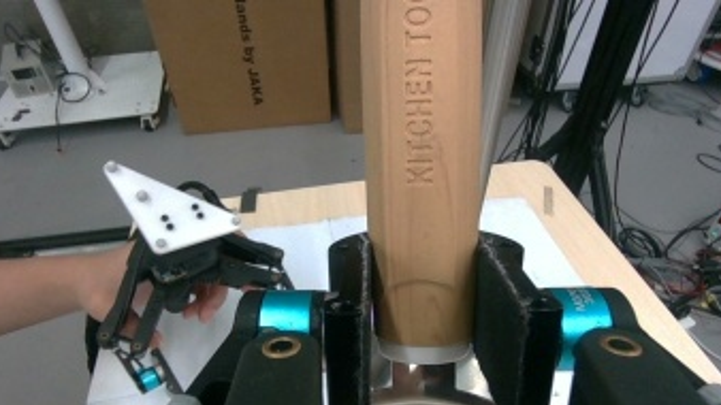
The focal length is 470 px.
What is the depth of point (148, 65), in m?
2.205
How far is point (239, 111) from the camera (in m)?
1.904
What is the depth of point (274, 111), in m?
1.935
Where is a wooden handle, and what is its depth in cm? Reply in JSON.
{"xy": [421, 39], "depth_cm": 9.2}
